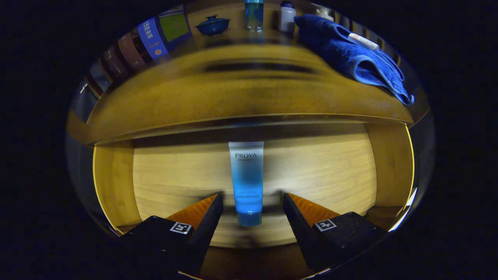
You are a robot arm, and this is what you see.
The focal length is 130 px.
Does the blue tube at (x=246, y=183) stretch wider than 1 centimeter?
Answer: yes
